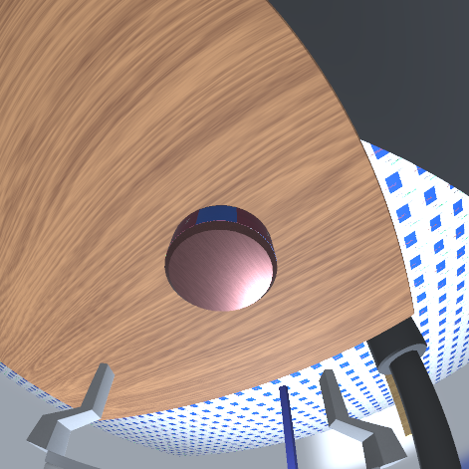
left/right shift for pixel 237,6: Right 0.5 inches
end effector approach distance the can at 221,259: 3.3 inches
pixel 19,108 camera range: 5.1 inches
